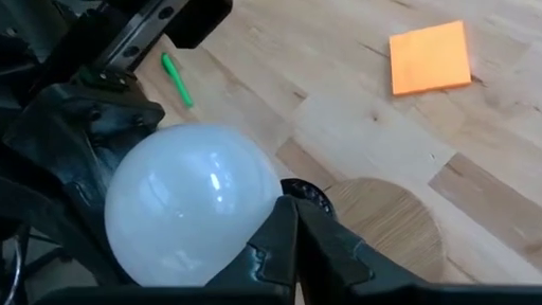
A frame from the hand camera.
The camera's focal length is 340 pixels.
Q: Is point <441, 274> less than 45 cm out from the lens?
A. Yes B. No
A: A
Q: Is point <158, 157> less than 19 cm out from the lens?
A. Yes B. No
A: A
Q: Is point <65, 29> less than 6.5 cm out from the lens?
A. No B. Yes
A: A
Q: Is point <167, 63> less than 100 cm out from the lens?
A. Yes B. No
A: A
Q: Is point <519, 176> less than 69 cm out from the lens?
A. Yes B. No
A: A
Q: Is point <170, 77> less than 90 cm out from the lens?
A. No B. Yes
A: B
